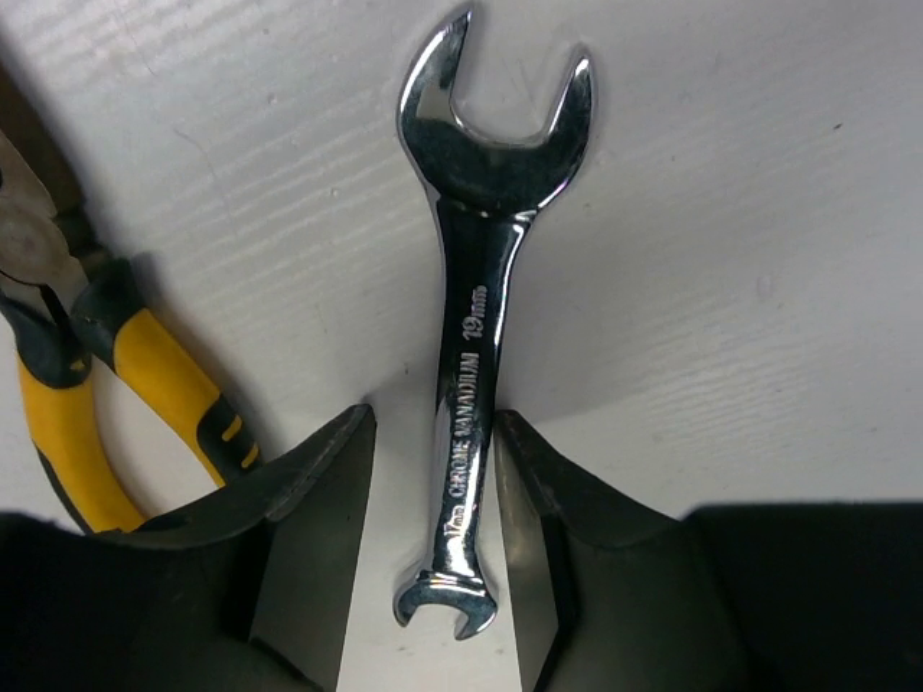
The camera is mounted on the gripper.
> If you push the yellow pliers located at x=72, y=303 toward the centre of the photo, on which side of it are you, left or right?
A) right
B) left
B) left
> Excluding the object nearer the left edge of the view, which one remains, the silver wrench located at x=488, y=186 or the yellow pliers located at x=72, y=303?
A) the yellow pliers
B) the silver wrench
B) the silver wrench
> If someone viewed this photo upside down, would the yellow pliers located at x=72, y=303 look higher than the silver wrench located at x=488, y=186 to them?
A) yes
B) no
A) yes
